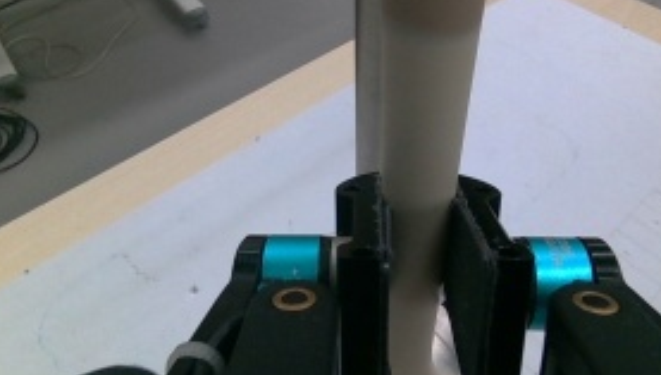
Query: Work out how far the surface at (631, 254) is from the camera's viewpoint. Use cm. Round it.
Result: 36 centimeters.
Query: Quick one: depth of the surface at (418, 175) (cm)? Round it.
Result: 9 centimeters.
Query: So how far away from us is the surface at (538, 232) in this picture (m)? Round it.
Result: 0.38 meters.
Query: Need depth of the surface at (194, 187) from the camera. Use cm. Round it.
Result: 42 centimeters.
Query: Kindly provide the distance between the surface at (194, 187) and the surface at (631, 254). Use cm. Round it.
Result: 34 centimeters.
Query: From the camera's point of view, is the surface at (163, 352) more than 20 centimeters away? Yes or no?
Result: Yes.
